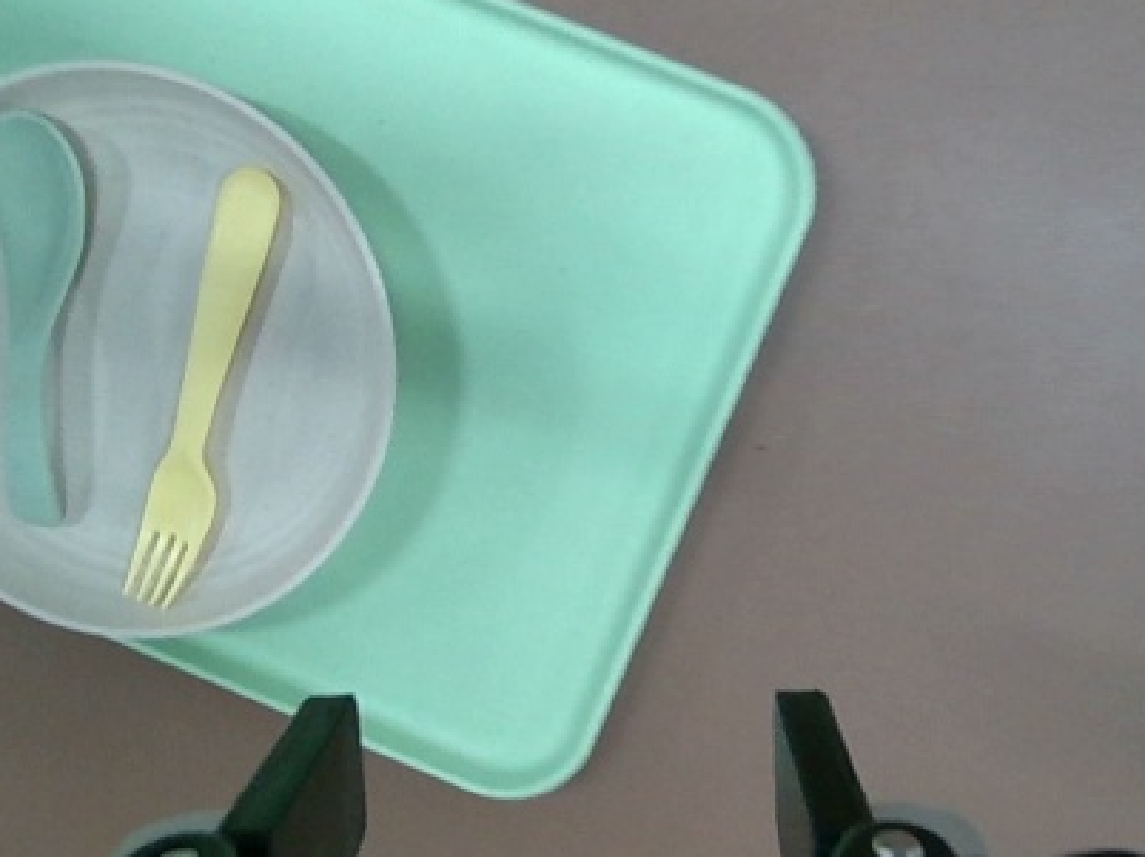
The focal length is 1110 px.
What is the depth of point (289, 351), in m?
0.393
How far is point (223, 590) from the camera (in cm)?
40.4
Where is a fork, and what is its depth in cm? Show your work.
Location: (186, 499)
Edges: (157, 606), (261, 171)
Size in pixels = sqrt((261 - 157)^2 + (606 - 171)^2) = 447 px
Physical size: about 16.5 cm
Distance from the camera = focal length * physical size / size in pixels = 1110 * 16.5 / 447 = 41.0 cm
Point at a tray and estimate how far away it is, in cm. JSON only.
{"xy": [585, 209], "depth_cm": 37.7}
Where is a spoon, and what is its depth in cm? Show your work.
Location: (35, 186)
Edges: (29, 113), (57, 520)
Size in pixels = sqrt((57 - 29)^2 + (520 - 113)^2) = 408 px
Physical size: about 14.9 cm
Distance from the camera = focal length * physical size / size in pixels = 1110 * 14.9 / 408 = 40.5 cm
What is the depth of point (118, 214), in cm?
39.0
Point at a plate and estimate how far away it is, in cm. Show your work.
Location: (300, 448)
Edges: (95, 63), (143, 636)
Size in pixels = sqrt((143 - 95)^2 + (636 - 63)^2) = 575 px
Physical size: about 20.6 cm
Distance from the camera = focal length * physical size / size in pixels = 1110 * 20.6 / 575 = 39.8 cm
